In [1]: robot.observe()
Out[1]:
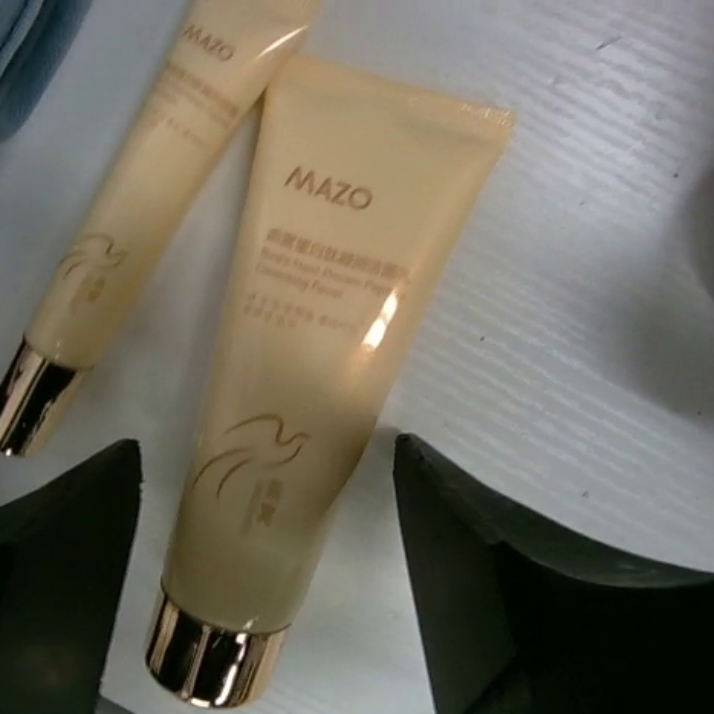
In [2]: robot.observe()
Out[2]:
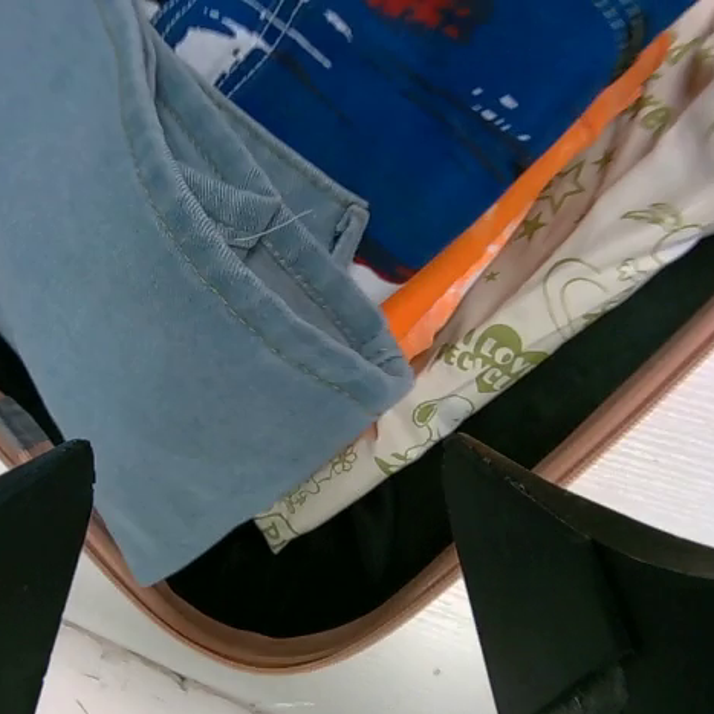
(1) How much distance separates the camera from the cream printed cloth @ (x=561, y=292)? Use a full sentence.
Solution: The picture puts the cream printed cloth @ (x=561, y=292) at a depth of 23.0 cm.
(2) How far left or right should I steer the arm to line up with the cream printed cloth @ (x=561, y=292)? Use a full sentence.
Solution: Taken left-right from the claw, the cream printed cloth @ (x=561, y=292) is located 11.0 cm right.
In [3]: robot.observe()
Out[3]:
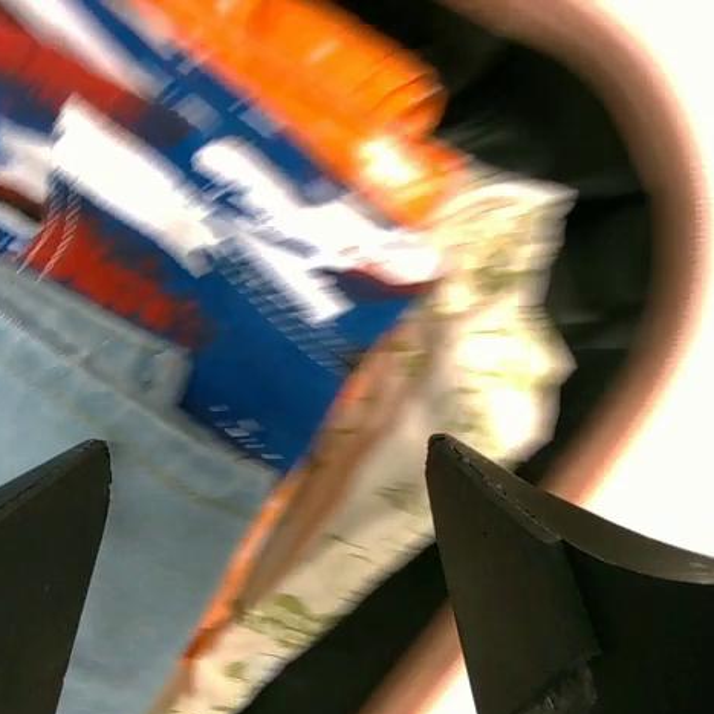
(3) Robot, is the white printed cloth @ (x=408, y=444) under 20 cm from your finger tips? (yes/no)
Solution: yes
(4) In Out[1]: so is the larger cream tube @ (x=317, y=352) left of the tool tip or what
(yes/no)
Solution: no
